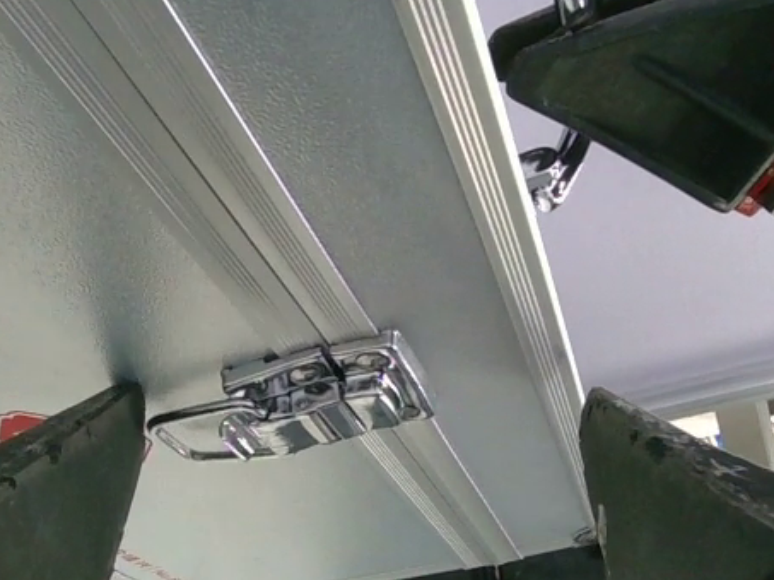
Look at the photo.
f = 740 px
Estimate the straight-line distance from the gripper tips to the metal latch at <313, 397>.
1.4 centimeters.
